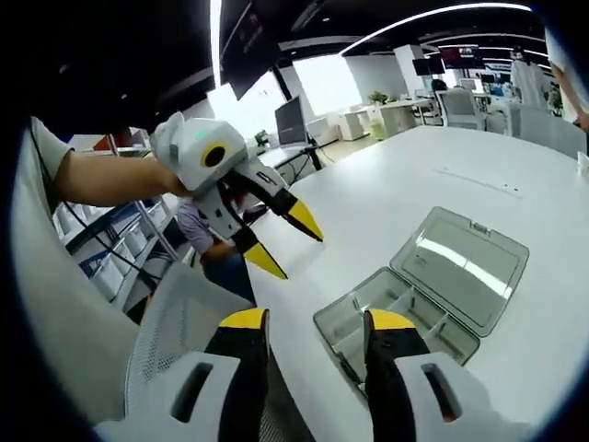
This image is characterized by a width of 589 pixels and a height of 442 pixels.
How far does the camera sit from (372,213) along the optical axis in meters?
0.431

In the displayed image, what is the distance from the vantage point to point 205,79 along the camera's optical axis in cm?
271.9

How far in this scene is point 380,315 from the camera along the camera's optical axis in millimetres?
90

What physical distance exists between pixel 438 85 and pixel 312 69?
118.80 inches

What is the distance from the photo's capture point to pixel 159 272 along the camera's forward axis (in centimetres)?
185.2

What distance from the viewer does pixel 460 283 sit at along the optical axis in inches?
6.58

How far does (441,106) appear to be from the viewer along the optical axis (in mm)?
1484

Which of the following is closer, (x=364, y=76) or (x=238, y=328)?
(x=238, y=328)

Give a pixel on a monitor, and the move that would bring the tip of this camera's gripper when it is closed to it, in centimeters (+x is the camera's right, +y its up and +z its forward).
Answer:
[290,114], offset (-10.8, 58.8, 70.7)

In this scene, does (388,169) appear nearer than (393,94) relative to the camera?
Yes

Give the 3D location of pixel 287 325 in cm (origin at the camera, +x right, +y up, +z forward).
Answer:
(-3.5, -15.6, 27.0)

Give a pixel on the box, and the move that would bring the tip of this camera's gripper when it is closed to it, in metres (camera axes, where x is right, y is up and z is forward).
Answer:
(430, 316), offset (0.129, -0.053, 0.050)

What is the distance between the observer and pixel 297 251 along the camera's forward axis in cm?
41.7

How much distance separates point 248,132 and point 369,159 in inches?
136.61

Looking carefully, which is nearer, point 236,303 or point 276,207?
point 276,207

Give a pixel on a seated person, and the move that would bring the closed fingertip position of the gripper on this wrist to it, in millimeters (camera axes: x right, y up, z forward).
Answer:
(204, 235), offset (-492, 6, 664)

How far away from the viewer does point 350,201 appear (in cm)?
51.4

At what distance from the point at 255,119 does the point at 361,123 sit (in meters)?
2.428

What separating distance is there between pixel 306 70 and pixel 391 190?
4599 mm

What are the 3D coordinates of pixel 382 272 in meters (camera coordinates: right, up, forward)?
(0.092, -0.061, 0.232)
